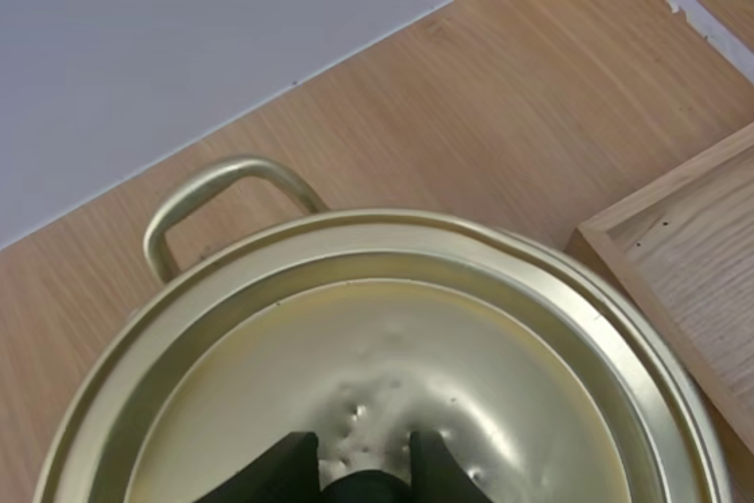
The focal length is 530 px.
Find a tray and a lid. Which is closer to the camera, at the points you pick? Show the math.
Tray: at (723, 248), depth ~ 21.5 cm
Lid: at (364, 327), depth ~ 14.5 cm
Comparison: 14.5 < 21.5
Closer: lid
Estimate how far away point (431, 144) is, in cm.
25.0
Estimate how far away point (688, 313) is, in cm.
20.8
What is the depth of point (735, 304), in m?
0.208
